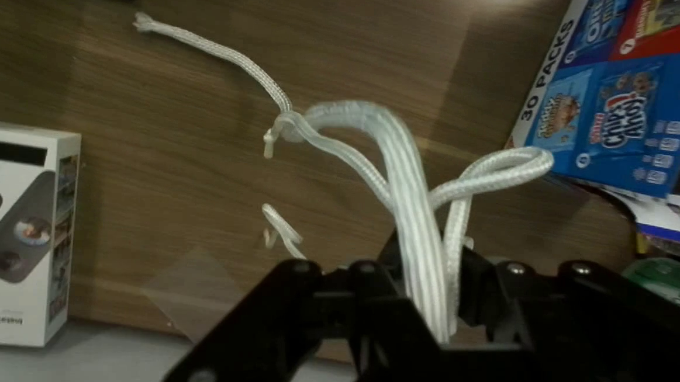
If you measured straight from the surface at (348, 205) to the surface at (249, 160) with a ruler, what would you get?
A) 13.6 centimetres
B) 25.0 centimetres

A

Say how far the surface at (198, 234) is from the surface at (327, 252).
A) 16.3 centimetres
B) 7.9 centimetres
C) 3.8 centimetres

A

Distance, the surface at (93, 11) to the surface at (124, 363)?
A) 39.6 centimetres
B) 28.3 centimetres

A

